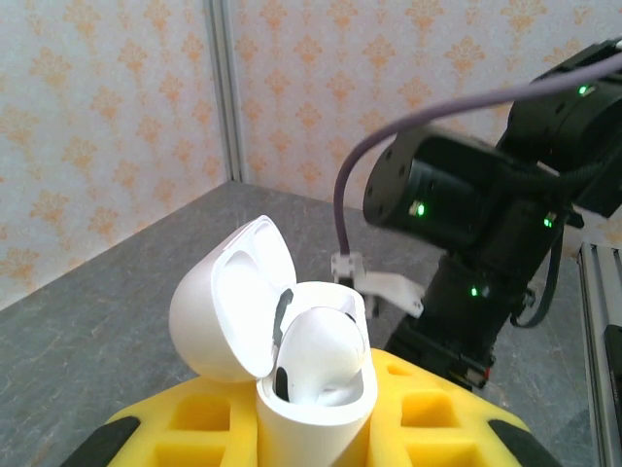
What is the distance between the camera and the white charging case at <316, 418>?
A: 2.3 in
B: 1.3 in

A

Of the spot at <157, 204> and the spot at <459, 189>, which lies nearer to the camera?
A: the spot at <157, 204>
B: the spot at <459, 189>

B

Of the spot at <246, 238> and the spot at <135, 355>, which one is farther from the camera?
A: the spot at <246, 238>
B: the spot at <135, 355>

B

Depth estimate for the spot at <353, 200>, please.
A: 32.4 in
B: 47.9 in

A

